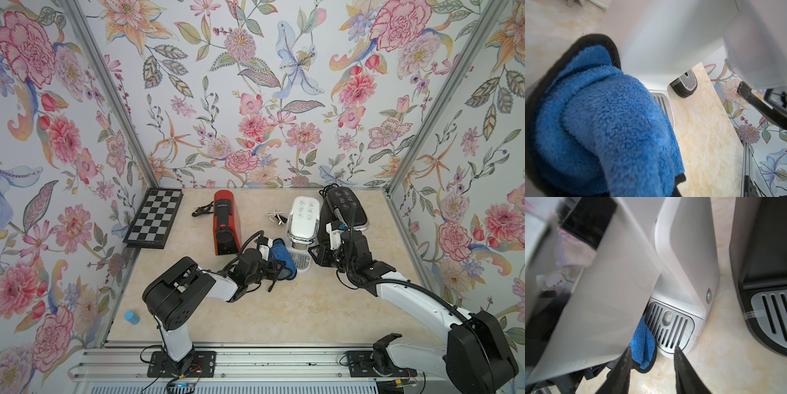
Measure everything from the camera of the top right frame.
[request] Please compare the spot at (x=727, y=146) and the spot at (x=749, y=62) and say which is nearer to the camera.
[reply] the spot at (x=749, y=62)
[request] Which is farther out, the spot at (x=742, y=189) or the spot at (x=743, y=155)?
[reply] the spot at (x=743, y=155)
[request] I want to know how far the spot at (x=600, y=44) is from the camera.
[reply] 7.2 cm
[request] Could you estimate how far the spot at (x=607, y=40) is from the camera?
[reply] 7.7 cm
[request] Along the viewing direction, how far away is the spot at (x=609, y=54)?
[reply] 7.9 cm
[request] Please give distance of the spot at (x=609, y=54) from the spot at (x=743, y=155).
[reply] 58.4 cm
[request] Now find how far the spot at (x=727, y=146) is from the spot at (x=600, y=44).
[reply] 45.2 cm
